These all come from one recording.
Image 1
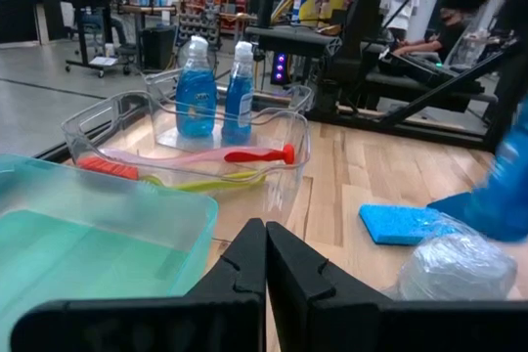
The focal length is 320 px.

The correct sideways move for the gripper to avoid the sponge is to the left.
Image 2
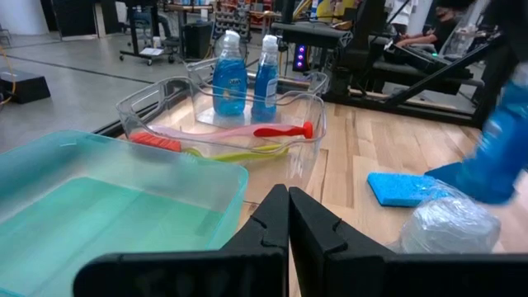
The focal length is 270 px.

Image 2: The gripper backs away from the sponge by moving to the left.
